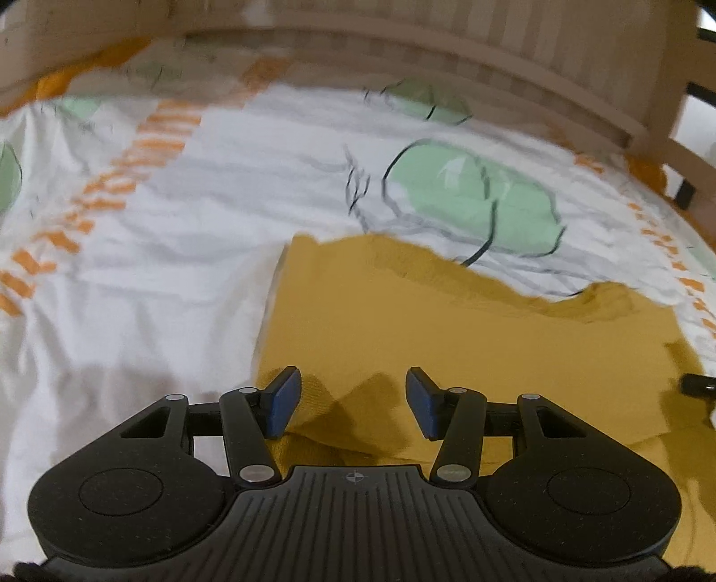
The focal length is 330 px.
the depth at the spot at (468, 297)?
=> 23.8 centimeters, roughly.
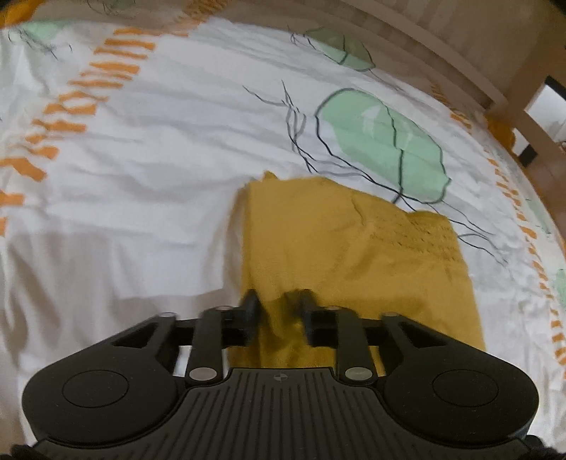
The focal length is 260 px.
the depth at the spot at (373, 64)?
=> 63.0 centimeters, roughly.
